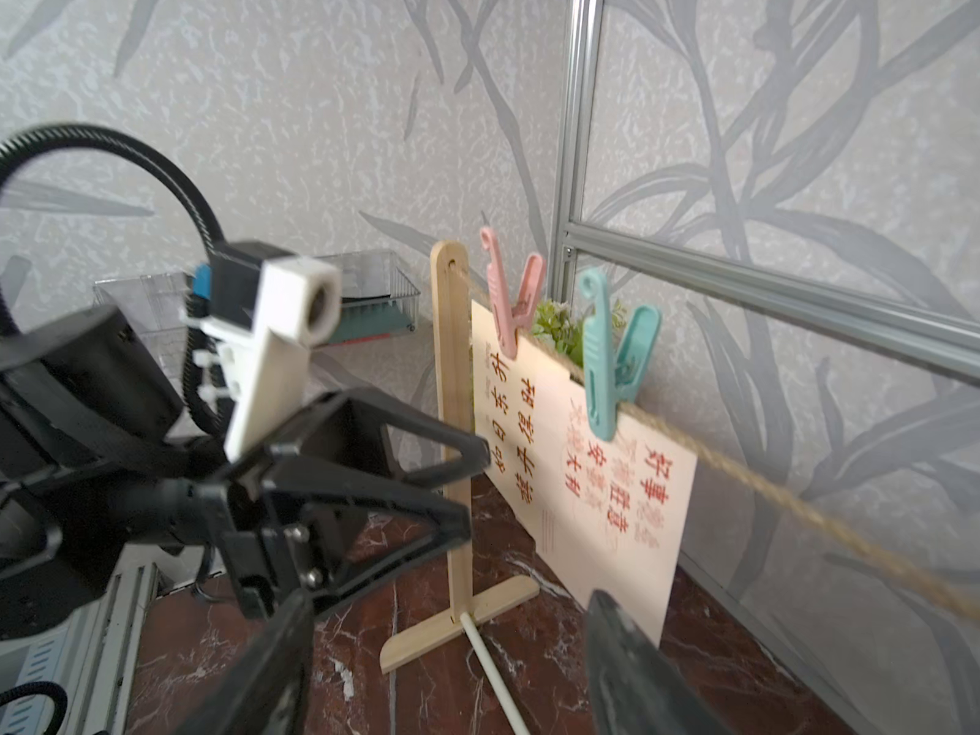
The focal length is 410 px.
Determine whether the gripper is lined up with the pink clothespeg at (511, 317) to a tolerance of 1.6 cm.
nope

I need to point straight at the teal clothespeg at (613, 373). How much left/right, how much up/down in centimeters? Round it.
7 cm to the right; 1 cm up

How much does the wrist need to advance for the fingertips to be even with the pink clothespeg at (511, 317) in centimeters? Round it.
about 16 cm

